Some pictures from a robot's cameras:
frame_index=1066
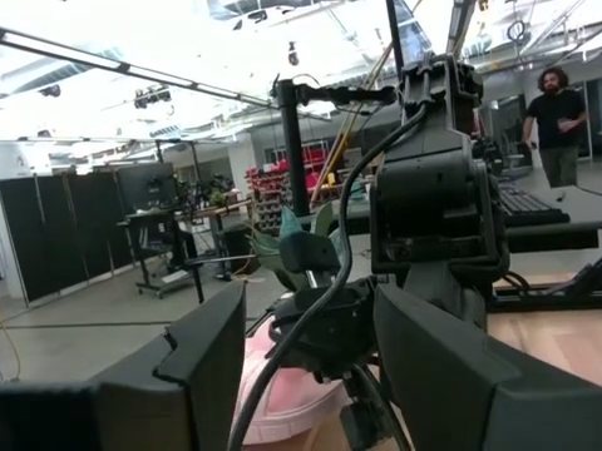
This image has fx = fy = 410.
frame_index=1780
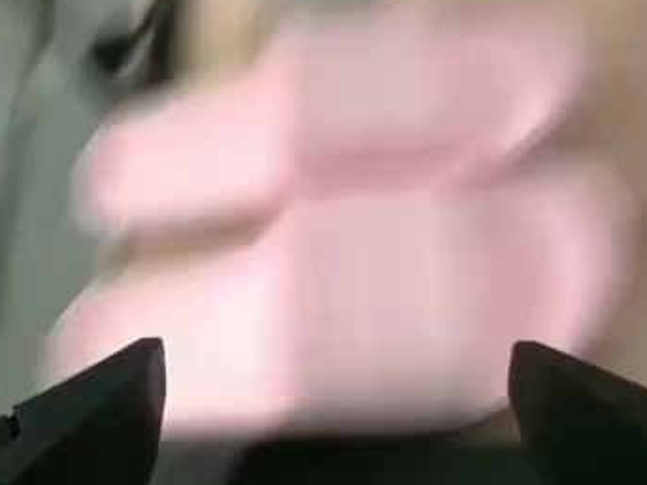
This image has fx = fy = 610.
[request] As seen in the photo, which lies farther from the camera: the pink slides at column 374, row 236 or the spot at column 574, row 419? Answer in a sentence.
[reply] For the pink slides at column 374, row 236 versus the spot at column 574, row 419, the deeper object is the pink slides at column 374, row 236.
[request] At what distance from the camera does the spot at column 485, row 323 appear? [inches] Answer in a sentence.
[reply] The distance between the lens and the spot at column 485, row 323 is 9.1 inches.
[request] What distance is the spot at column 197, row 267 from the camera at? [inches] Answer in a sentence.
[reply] In camera coordinates, the spot at column 197, row 267 has a depth of 11.2 inches.
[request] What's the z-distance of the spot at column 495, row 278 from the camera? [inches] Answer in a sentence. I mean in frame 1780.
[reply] The distance from the camera to the spot at column 495, row 278 comes out to 9.3 inches.
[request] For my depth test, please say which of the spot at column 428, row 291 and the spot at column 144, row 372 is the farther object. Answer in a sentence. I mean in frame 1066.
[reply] Seen from the camera, of the spot at column 428, row 291 and the spot at column 144, row 372 the further one is the spot at column 428, row 291.
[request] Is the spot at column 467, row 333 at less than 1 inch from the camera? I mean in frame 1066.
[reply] no
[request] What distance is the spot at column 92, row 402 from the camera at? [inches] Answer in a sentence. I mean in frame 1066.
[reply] Measured from the camera, the spot at column 92, row 402 is 1.3 inches away.
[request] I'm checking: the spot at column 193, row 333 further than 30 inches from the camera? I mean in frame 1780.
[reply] no
